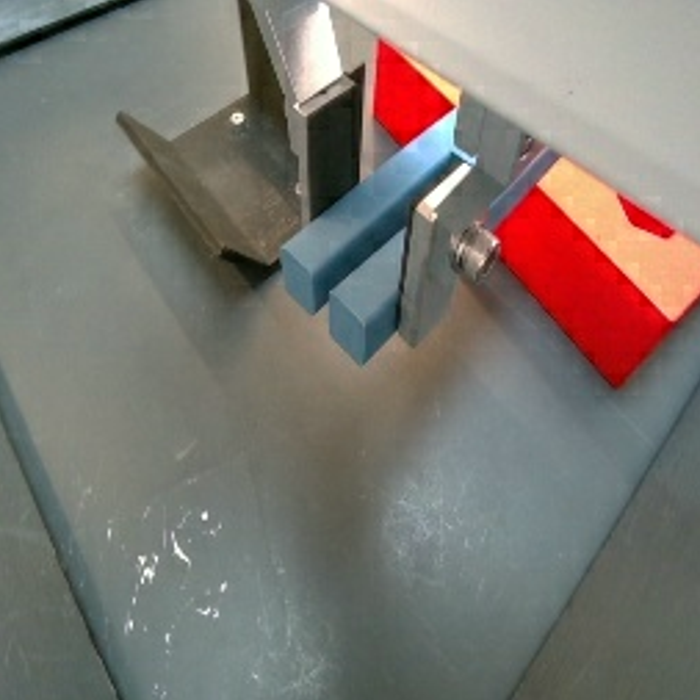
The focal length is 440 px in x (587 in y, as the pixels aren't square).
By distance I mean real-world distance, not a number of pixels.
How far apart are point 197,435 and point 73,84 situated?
275 millimetres

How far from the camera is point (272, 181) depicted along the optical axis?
0.296 meters

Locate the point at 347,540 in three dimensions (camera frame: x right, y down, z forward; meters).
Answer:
(-0.001, 0.068, 0.205)

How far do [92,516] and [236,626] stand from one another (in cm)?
8.2

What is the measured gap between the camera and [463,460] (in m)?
0.224

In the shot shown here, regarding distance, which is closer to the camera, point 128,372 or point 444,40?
point 444,40

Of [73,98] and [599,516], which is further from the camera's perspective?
[73,98]

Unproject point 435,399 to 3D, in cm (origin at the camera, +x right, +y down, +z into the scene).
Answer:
(4.7, 2.1, 23.8)

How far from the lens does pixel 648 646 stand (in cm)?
16.1

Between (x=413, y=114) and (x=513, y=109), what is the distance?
0.255 meters

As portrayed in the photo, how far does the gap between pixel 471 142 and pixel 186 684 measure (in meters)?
0.187

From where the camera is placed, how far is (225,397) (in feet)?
0.768

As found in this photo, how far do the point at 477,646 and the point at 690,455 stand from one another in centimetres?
12.7

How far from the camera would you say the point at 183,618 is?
18.7 cm

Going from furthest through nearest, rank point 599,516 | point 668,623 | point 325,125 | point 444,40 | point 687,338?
1. point 687,338
2. point 599,516
3. point 668,623
4. point 325,125
5. point 444,40

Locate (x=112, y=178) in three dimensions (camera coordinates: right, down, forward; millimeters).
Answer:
(-169, -91, 303)

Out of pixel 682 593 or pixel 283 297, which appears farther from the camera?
pixel 283 297

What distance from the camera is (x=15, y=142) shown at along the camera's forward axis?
315 millimetres

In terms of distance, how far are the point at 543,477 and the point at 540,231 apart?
104mm

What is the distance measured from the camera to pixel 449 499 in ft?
0.706

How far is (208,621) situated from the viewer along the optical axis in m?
0.187

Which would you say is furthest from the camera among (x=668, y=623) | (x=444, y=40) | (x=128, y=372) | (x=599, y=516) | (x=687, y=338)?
(x=687, y=338)

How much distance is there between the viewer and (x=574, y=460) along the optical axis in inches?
8.93
